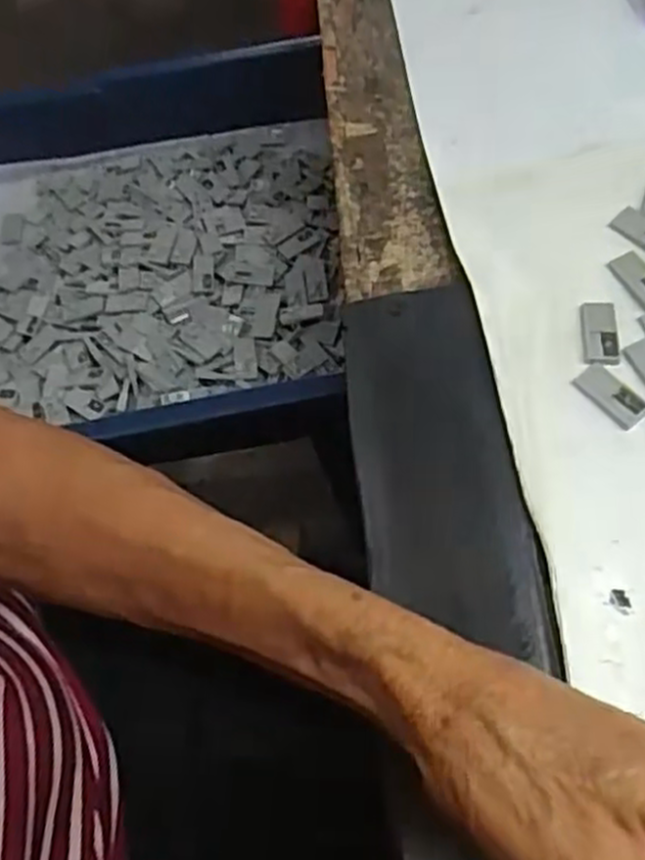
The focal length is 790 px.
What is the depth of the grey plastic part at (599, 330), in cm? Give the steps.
Edges: (596, 302), (604, 365)
Physical span ≈ 2.5 cm
Apparent span = √((604 − 596)² + (365 − 302)²) = 64 px
Distance from the camera = focal length × physical span / apparent span = 790 × 2.5 / 64 = 30.9 cm
